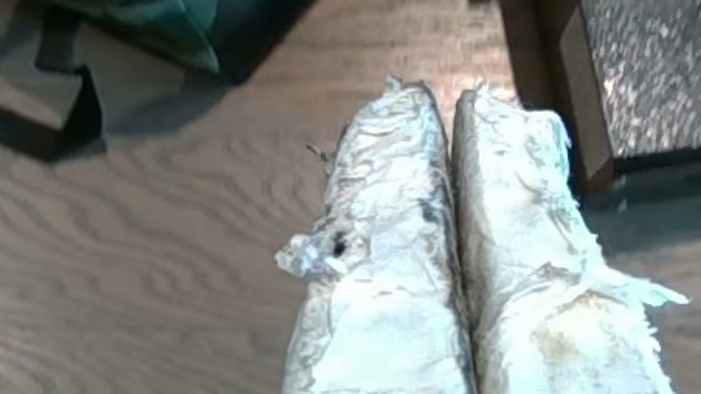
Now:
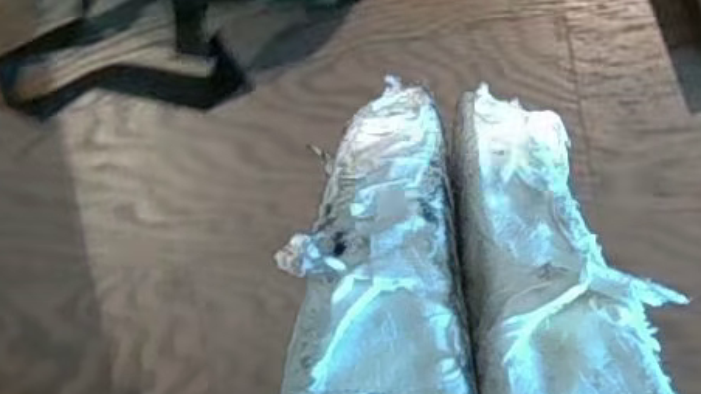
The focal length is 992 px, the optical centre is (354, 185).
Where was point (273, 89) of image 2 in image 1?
[128, 157]
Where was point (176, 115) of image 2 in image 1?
[13, 163]
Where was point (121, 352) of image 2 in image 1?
out of view
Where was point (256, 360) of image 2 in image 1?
out of view
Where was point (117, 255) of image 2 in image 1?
out of view
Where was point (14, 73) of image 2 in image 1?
out of view
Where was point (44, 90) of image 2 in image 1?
out of view
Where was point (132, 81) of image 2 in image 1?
out of view
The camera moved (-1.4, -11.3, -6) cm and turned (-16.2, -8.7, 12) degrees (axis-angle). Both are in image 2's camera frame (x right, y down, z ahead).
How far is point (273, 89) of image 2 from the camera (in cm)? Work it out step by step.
Same point in image 1: (128, 157)
Lens distortion: small
Without the rotation = (128, 157) rotated by (16.2, 8.7, -12) degrees = (245, -94)
Parallax in y = -94 − 89 = -183 px
Pixels from centre = -94 − 185 = -279 px
Depth = (focal length × move down − pixels from centre × move ahead) ÷ parallax = (992 × (-11.3) − (-279) × (-6)) ÷ (-183) = (-11209.6 − 1674) ÷ (-183) = -12883.6 ÷ (-183) = 70.4 cm
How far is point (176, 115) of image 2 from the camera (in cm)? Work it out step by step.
Same point in image 1: (13, 163)
Lens distortion: small
Without the rotation = (13, 163) rotated by (16.2, 8.7, -12) degrees = (138, -61)
Parallax in y = -61 − 115 = -176 px
Pixels from centre = -61 − 185 = -246 px
Depth = (focal length × move down − pixels from centre × move ahead) ÷ parallax = (992 × (-11.3) − (-246) × (-6)) ÷ (-176) = (-11209.6 − 1476) ÷ (-176) = -12685.6 ÷ (-176) = 72.1 cm
